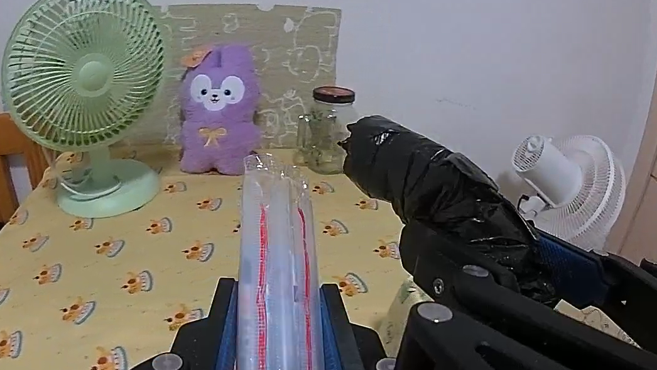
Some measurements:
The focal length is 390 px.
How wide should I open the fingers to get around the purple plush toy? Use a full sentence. The purple plush toy has a width of 12.5 centimeters.
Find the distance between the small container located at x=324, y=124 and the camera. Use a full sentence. The distance from the camera to the small container located at x=324, y=124 comes out to 63.7 centimeters.
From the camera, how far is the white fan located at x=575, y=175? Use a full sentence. The depth at the white fan located at x=575, y=175 is 64.2 centimeters.
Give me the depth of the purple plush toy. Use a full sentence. The estimated depth of the purple plush toy from the camera is 61.9 centimeters.
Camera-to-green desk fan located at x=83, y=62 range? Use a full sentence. The estimated depth of the green desk fan located at x=83, y=62 from the camera is 38.4 centimeters.
